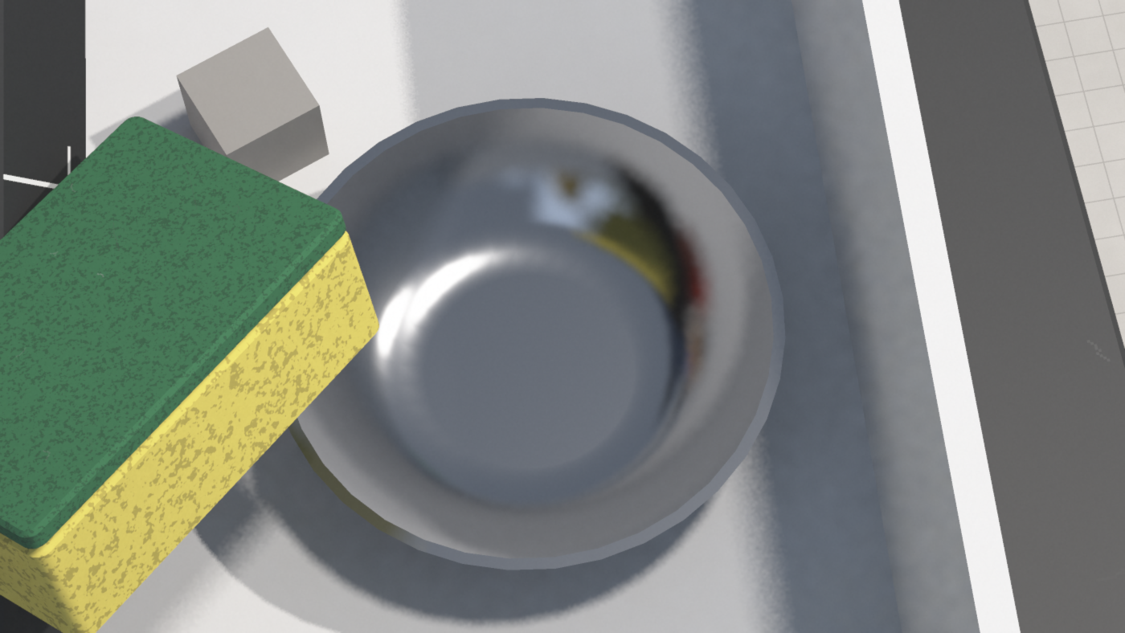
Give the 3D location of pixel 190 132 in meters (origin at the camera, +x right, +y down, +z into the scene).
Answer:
(-0.103, -0.051, 0.799)

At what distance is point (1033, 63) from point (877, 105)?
147mm

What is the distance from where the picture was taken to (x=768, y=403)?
72.7cm

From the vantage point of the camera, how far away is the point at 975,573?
619mm

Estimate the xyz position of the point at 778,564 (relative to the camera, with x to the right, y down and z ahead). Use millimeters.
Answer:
(56, 64, 744)

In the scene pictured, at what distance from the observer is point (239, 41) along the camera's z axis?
81.1cm

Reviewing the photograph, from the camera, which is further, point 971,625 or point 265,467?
point 265,467

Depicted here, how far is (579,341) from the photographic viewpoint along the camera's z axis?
0.766 meters

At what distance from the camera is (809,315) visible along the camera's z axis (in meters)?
0.773

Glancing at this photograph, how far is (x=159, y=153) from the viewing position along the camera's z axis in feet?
2.171

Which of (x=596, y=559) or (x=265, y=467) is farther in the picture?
(x=265, y=467)

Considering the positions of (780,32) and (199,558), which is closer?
(199,558)

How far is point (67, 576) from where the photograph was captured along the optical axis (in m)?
0.608

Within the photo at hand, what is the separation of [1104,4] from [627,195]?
94.8 cm

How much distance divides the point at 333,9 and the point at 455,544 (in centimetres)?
17.6

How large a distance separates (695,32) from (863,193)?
114 millimetres

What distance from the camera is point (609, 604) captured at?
0.740 metres

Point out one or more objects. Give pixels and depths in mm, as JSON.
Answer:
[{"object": "bowl", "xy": [545, 336], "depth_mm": 767}]
